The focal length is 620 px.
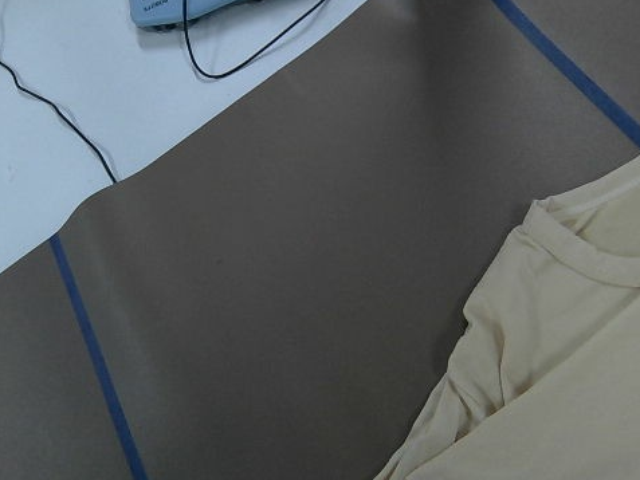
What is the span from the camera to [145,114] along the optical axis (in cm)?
66.6

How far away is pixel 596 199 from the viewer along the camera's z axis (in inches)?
15.34

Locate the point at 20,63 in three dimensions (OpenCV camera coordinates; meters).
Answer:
(-0.373, -0.220, 0.762)

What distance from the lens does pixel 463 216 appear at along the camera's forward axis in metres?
0.413

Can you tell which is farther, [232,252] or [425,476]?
[232,252]

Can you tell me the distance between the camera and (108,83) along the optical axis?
70.1 cm

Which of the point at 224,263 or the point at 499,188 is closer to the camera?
the point at 499,188

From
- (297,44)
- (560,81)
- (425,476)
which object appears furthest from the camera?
(297,44)

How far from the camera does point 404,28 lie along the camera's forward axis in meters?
0.477

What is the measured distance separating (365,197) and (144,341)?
0.642 ft

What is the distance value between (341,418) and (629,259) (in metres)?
0.198

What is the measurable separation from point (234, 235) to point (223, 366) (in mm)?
98

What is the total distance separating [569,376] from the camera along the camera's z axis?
359 mm

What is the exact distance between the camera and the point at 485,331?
1.256ft

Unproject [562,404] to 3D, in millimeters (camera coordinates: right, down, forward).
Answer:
(137, 93, 355)

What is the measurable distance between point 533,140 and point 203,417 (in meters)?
0.291

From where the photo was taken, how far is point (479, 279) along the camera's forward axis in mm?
396

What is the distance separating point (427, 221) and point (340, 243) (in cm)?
6.2

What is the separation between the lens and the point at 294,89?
1.617ft

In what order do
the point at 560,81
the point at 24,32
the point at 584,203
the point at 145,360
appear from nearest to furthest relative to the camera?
the point at 584,203 → the point at 560,81 → the point at 145,360 → the point at 24,32

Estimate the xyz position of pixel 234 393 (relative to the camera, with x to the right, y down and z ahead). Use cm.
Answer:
(-5.9, 10.5, 42.2)

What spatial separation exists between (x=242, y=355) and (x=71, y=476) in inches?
6.06

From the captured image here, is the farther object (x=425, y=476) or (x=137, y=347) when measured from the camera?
(x=137, y=347)
